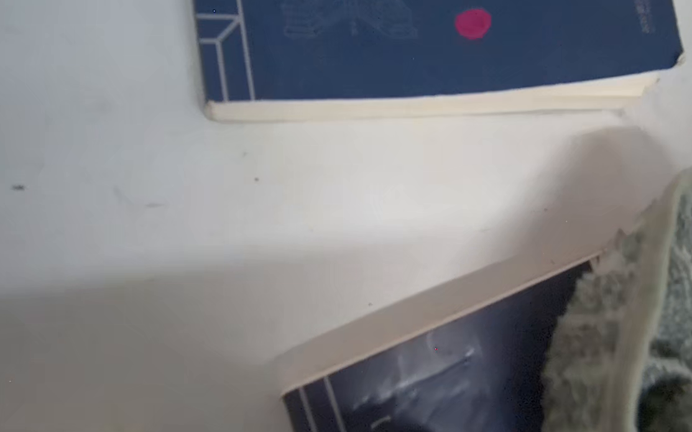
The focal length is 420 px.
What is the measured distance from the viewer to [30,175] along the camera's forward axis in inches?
3.96

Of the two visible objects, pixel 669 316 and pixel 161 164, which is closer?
pixel 669 316

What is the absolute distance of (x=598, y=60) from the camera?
0.356 ft

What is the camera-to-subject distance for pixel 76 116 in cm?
10.4

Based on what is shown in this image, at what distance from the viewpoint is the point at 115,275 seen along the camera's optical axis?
0.321 feet

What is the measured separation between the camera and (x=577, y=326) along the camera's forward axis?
0.301ft

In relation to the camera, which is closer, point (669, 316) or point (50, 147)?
point (669, 316)

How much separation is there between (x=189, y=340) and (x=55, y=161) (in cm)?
4.3

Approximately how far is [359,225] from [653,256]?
0.071 metres

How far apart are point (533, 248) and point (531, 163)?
0.081 ft

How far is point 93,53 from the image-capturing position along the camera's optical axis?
4.25 inches

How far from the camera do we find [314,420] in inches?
3.58

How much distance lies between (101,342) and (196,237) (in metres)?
0.026

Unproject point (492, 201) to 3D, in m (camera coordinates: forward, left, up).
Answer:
(0.115, -0.042, 0.004)

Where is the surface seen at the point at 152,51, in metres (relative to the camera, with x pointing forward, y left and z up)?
(0.110, 0.041, 0.034)

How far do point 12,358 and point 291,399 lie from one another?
0.051m

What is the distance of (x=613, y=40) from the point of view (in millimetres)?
109

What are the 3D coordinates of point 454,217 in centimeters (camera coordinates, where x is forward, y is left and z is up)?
(11.2, -3.0, 0.0)

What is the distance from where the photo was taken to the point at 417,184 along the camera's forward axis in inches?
4.44

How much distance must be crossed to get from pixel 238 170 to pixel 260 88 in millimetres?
18

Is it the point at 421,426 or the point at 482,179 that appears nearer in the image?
the point at 421,426
